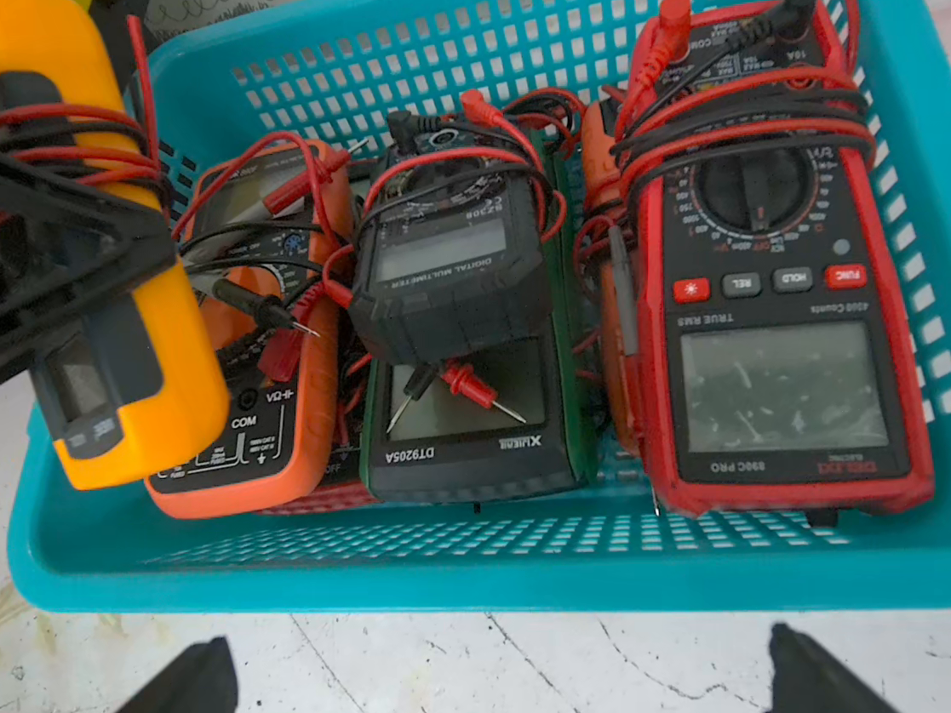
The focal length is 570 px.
the black multimeter located at (449, 285) how wide
Tell me briefly.
roughly 0.064 m
I want the one farther from the camera, the black multimeter located at (449, 285) or the turquoise basket located at (529, 12). Answer in a sentence.
My answer is the turquoise basket.
